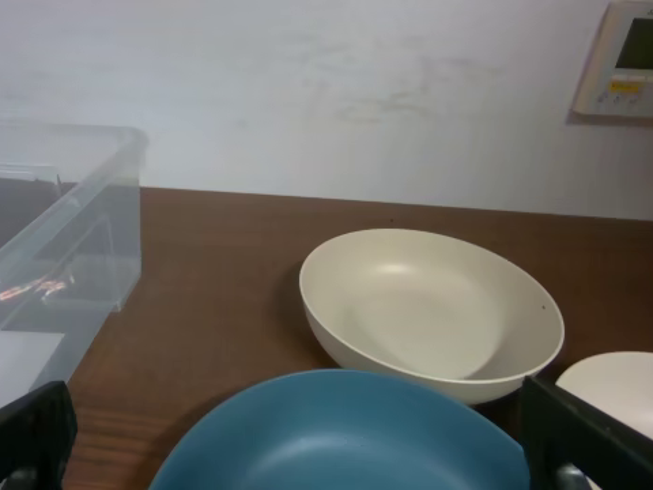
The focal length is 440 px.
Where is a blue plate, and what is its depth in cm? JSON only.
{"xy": [336, 429], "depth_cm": 26.9}
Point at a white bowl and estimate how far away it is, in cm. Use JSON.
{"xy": [430, 313], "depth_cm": 40.1}
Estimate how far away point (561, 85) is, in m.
0.54
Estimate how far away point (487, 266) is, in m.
0.40
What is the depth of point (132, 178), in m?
0.36
